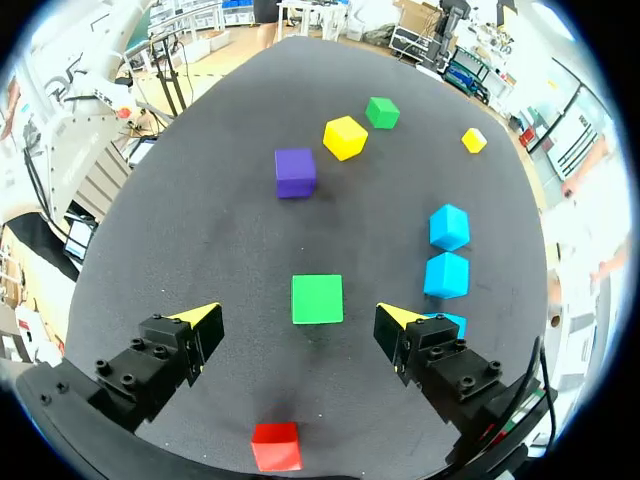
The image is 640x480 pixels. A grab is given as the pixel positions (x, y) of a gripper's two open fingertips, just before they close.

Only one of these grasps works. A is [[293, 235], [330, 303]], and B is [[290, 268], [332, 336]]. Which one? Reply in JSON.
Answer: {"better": "B", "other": "finger_hits_object"}

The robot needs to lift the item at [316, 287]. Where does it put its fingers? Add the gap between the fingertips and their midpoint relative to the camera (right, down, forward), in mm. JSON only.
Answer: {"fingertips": [[276, 301], [348, 300]], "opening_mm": 50, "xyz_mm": [4, 47, 140]}

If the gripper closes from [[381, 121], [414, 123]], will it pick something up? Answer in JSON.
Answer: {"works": false, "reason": "finger_hits_object"}

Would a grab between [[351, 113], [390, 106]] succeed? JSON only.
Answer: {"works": true}

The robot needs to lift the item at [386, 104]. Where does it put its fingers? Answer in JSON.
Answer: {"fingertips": [[364, 120], [399, 119]]}

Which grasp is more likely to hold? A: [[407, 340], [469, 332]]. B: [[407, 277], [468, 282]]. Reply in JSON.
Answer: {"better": "B", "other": "misses"}

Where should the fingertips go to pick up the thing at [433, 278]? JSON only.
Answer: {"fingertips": [[419, 287], [457, 300]]}

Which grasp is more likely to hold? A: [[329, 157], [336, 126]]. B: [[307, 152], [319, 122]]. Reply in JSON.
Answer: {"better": "A", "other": "slips"}

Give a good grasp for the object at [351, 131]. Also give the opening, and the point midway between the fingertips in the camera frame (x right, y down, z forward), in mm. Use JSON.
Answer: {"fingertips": [[310, 142], [369, 139]], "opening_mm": 66, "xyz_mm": [36, -96, 202]}

